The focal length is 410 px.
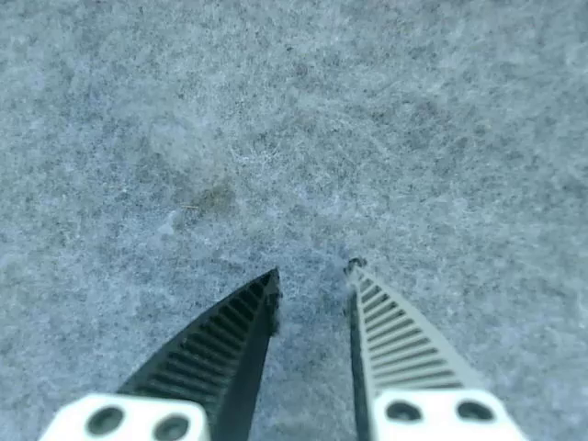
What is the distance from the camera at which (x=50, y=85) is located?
15.7 cm

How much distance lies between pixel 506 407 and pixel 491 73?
0.321 ft

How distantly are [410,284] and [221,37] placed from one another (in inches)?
4.08

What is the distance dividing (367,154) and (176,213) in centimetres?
6.7

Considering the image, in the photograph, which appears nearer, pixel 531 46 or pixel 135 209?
pixel 531 46

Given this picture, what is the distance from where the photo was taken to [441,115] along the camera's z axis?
0.419 feet

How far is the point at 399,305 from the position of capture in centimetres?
10.3

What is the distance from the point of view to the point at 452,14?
129 mm

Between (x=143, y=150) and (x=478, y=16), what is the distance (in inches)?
4.62

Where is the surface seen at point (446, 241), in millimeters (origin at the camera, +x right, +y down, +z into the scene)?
(46, 7, 125)

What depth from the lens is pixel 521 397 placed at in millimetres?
118

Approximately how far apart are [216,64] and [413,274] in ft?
0.31

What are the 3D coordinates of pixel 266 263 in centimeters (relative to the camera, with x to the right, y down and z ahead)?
(-0.9, 1.4, 13.5)

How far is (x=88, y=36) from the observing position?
155 millimetres

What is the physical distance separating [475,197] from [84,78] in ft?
0.47

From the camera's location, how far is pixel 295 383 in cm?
13.1

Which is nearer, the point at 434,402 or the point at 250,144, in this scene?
the point at 434,402

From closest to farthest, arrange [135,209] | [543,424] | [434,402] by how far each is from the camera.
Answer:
[434,402]
[543,424]
[135,209]

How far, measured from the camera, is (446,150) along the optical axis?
0.415ft

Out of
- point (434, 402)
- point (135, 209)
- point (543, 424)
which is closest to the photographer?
point (434, 402)

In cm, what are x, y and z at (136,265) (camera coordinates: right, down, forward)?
(-5.4, 1.6, 14.4)

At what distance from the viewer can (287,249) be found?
13.4cm
